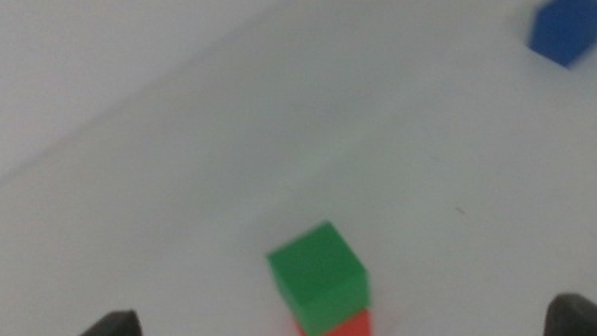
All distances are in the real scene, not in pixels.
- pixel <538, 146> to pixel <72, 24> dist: 45.2cm.
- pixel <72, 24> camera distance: 63.8cm.
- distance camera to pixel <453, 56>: 70.3cm.
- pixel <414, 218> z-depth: 58.0cm.
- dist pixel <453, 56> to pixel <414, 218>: 21.6cm.
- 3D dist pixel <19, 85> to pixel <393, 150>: 35.9cm.
